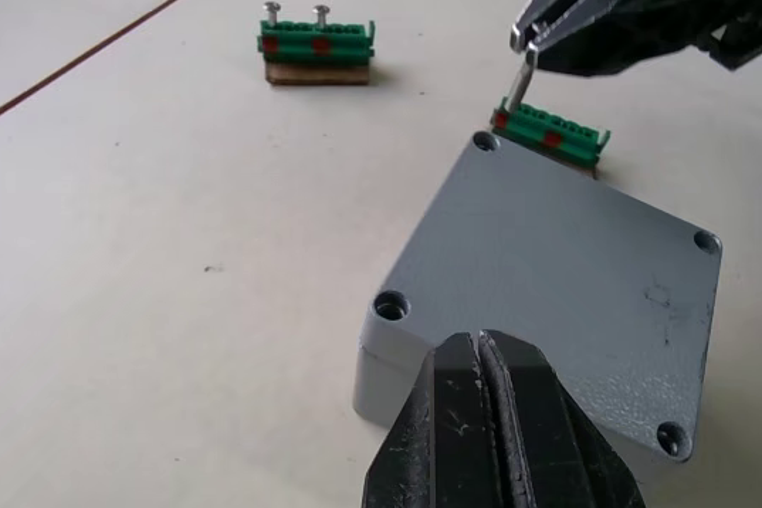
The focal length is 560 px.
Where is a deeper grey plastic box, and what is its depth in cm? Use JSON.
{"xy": [529, 250], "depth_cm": 13.8}
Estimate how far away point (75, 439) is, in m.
0.150
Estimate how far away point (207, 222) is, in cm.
19.4
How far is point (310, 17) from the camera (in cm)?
26.5
